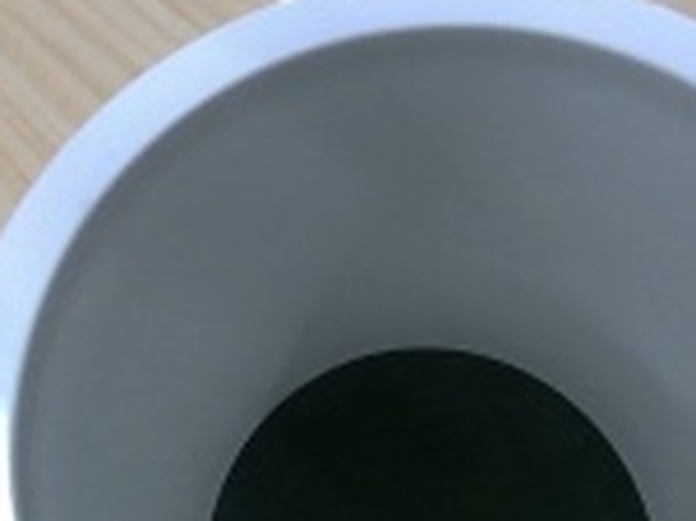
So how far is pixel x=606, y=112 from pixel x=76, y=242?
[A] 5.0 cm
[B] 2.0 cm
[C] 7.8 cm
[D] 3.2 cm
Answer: A
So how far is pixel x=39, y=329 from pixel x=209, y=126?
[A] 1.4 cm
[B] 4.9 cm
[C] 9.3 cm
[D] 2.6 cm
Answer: D
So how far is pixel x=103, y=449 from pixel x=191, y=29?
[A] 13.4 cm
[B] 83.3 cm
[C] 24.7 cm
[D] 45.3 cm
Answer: A
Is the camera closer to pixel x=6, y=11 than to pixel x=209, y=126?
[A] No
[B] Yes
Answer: A
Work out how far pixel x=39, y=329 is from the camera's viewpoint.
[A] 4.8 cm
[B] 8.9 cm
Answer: B
